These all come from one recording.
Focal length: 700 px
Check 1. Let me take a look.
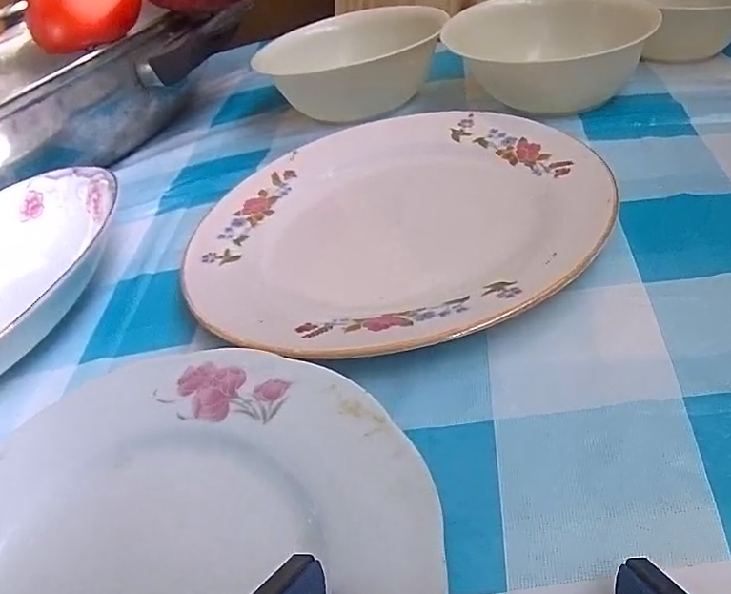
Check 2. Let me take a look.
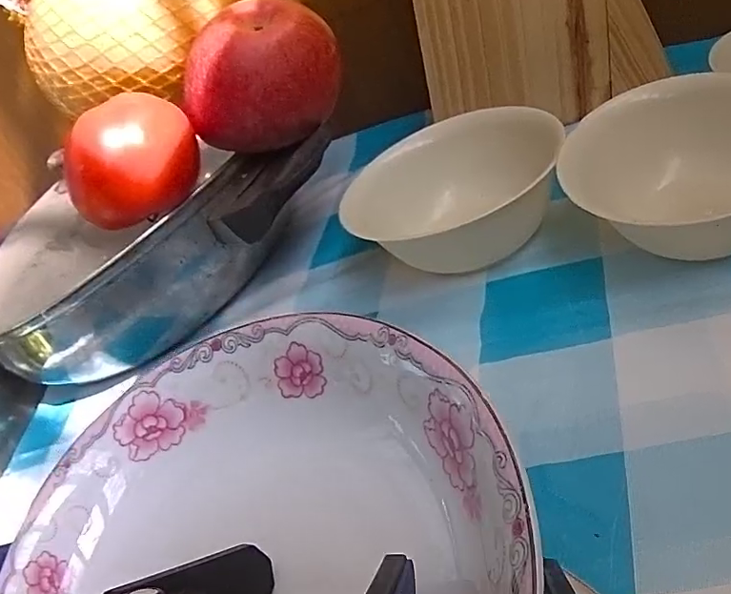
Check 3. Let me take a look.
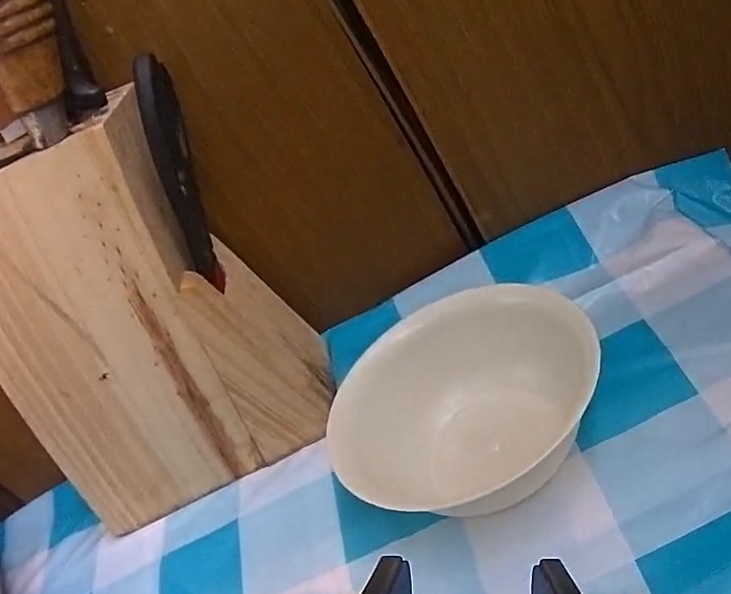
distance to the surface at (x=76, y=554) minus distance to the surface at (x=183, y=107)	5 cm
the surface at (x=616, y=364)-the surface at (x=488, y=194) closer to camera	the surface at (x=616, y=364)
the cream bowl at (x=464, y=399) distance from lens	32 cm
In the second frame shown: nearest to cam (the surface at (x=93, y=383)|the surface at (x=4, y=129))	the surface at (x=93, y=383)
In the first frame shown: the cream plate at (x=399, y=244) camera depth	28 cm
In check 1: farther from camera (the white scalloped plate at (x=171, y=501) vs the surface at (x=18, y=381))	the surface at (x=18, y=381)
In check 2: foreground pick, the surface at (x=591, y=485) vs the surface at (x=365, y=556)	the surface at (x=365, y=556)
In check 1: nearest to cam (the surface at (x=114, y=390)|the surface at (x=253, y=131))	the surface at (x=114, y=390)
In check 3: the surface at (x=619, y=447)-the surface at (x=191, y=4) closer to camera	the surface at (x=619, y=447)
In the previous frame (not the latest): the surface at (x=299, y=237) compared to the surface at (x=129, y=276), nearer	the surface at (x=129, y=276)
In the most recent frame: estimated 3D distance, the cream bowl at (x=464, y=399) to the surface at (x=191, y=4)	23 cm
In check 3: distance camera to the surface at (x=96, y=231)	29 cm
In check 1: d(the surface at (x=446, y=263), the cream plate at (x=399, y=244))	3 cm
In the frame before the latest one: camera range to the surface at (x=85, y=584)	19 cm
